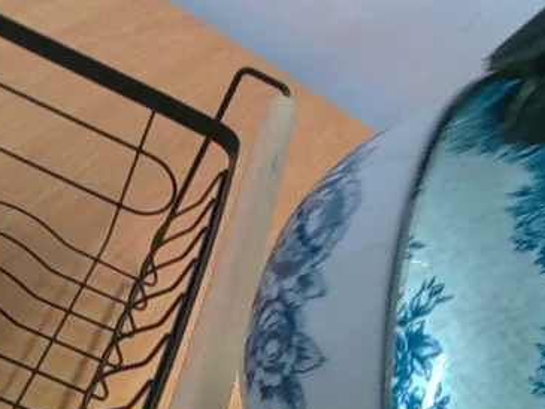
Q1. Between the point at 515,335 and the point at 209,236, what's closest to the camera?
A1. The point at 515,335.

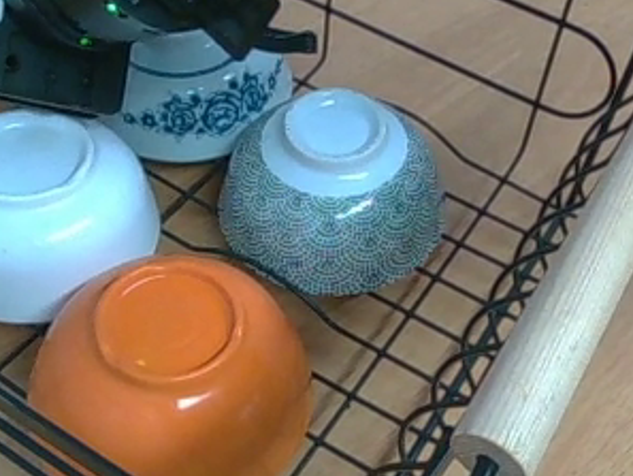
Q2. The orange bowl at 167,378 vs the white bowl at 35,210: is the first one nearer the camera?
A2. Yes.

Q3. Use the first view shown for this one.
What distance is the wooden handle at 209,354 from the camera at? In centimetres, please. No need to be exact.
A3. 19 centimetres.

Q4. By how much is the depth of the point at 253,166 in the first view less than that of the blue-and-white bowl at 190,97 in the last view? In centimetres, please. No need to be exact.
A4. 15 centimetres.

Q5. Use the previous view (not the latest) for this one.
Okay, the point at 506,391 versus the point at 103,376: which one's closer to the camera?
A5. The point at 506,391.

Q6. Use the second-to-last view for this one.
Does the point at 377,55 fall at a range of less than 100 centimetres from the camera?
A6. Yes.

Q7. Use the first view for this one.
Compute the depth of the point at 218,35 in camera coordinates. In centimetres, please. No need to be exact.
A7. 84 centimetres.

